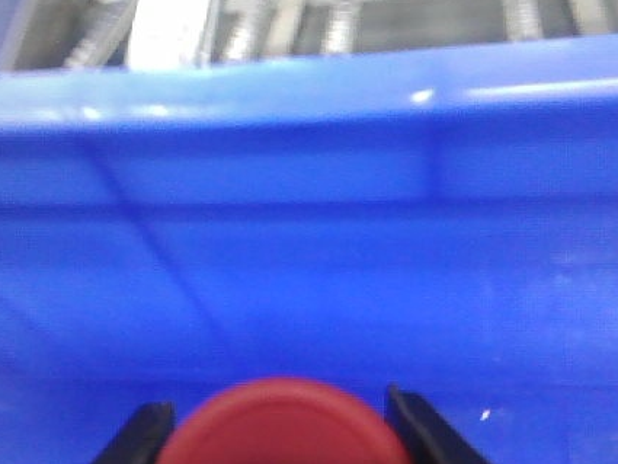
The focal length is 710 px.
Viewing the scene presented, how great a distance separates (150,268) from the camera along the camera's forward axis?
0.636ft

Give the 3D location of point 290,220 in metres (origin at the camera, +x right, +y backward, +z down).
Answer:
(-0.004, -0.167, -0.003)

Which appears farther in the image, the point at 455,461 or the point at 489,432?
the point at 489,432

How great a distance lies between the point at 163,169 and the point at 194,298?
0.067 m

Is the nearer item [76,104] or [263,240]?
[76,104]

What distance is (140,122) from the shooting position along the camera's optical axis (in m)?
0.141

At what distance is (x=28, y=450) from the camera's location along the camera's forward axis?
271 mm

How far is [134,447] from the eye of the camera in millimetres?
94

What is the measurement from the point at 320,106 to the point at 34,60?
310mm

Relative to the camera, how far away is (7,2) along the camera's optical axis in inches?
16.25

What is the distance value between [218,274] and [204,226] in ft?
0.085

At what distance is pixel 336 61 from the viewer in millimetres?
138

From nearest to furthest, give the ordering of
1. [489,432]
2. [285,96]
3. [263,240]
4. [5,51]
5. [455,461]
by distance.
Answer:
[455,461] → [285,96] → [263,240] → [489,432] → [5,51]

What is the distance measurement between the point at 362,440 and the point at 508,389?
17.4 cm

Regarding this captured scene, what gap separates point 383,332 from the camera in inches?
8.80

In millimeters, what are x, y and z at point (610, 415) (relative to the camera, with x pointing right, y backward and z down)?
(102, -251, 63)

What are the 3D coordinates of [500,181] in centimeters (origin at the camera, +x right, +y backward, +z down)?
(3.9, -15.0, -1.0)

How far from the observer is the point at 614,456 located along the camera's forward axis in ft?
0.802

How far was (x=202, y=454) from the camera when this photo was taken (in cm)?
9.8

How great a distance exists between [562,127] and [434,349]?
11.4 cm

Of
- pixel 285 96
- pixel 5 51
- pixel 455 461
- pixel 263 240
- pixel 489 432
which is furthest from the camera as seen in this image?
pixel 5 51

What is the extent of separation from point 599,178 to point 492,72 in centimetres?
3.5

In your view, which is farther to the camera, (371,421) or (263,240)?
(263,240)
